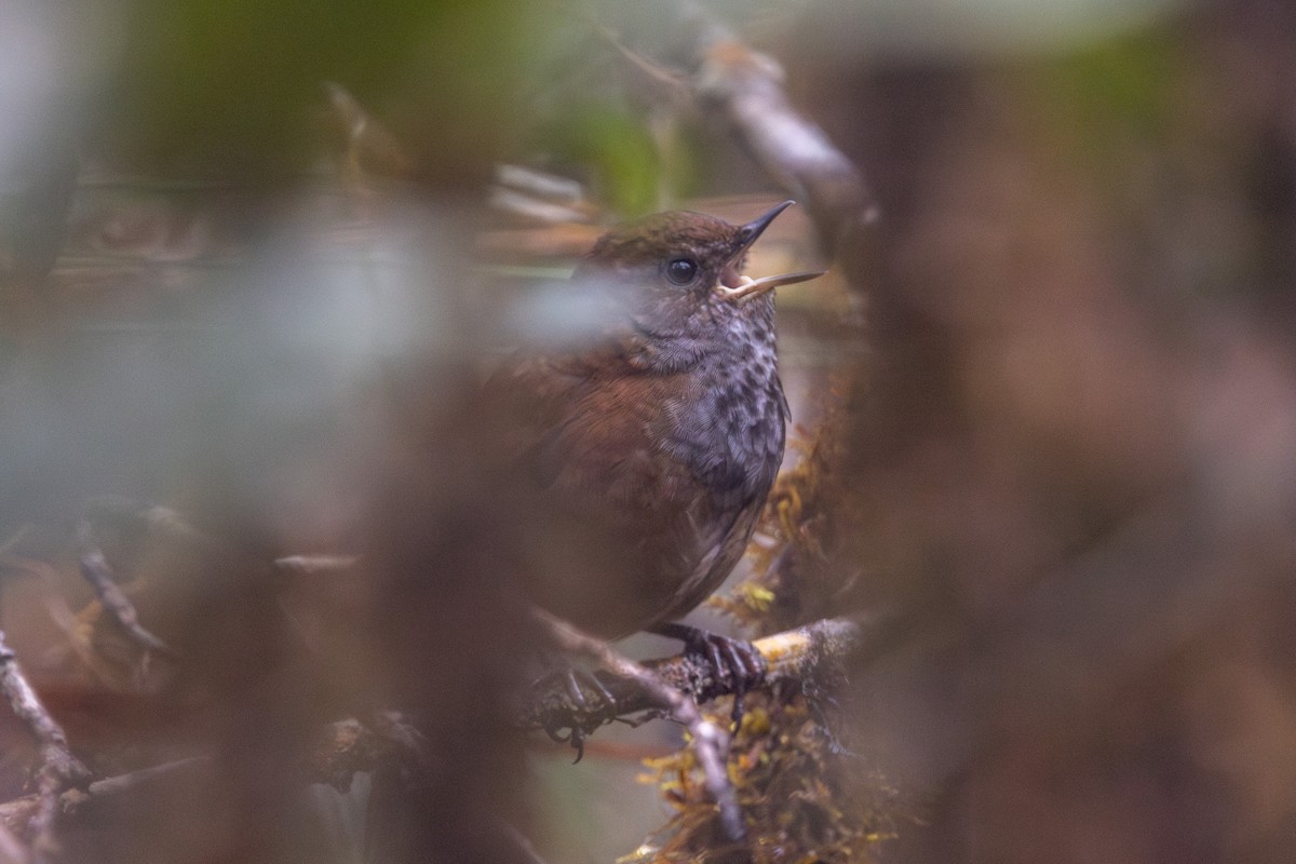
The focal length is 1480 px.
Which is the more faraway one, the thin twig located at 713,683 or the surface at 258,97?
the thin twig located at 713,683
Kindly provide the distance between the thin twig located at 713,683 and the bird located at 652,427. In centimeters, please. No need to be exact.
6cm
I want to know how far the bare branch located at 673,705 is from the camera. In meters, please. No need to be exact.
0.26m
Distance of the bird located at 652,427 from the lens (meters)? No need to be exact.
0.33m
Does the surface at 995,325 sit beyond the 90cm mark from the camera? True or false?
false
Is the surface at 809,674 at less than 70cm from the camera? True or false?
true
